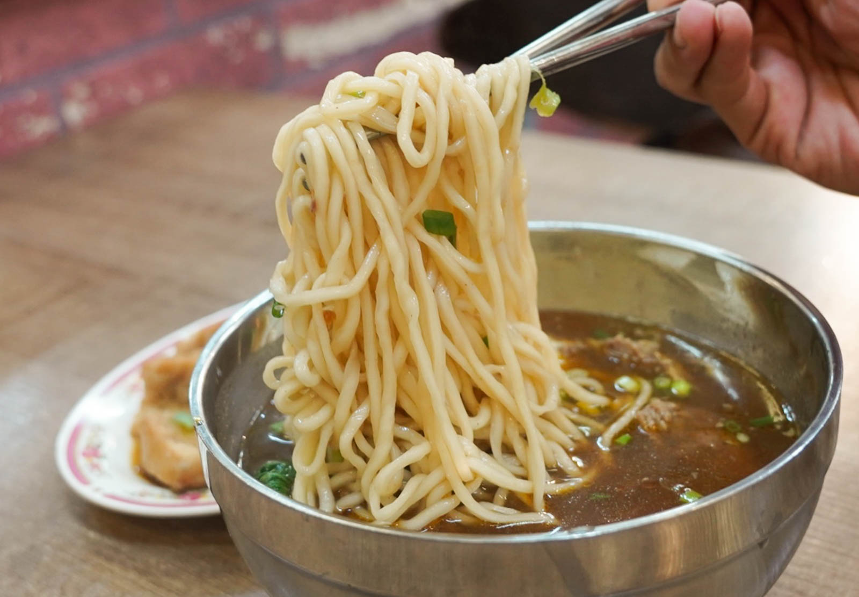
the white ceramic plate z-depth (inches): 20.3
further back: point (336, 150) or point (773, 231): point (773, 231)
range to the bundle of noodles (inches): 16.1
